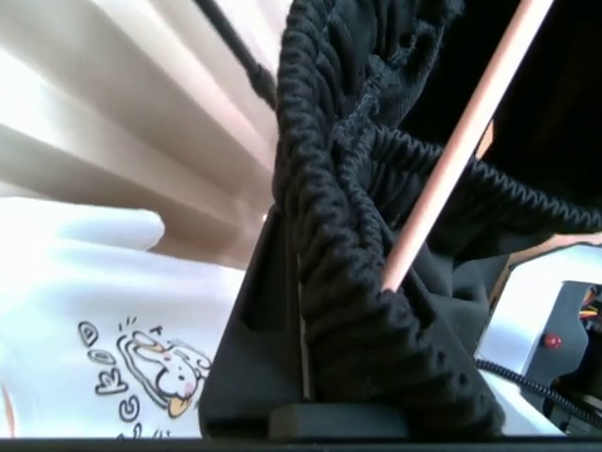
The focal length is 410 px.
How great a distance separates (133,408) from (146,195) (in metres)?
0.394

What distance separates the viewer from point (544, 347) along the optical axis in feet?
2.874

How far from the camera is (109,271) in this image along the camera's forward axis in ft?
1.815

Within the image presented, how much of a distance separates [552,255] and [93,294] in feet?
2.973

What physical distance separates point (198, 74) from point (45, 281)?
51.8cm

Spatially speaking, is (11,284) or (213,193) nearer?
(11,284)

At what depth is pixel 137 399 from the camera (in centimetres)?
48.6

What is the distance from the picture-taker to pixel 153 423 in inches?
19.91

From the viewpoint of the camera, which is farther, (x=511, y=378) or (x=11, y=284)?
(x=511, y=378)

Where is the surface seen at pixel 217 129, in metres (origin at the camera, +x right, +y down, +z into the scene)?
(-0.188, -0.216, 0.909)

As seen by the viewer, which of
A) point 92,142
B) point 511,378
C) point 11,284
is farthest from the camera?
point 511,378

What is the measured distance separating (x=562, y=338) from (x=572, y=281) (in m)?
0.125

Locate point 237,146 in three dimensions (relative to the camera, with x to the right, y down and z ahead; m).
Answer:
(-0.157, -0.195, 0.994)

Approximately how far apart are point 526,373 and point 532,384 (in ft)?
0.078

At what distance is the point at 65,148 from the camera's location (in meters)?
0.581

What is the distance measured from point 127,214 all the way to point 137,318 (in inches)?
6.23

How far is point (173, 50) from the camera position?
2.386ft

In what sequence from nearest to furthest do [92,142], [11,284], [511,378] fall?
[11,284] → [92,142] → [511,378]

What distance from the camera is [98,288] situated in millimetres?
528

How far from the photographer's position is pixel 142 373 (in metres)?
0.515

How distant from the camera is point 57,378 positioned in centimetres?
40.8

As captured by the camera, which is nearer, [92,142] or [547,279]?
[92,142]

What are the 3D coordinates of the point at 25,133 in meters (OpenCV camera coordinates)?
(-0.366, -0.123, 0.527)
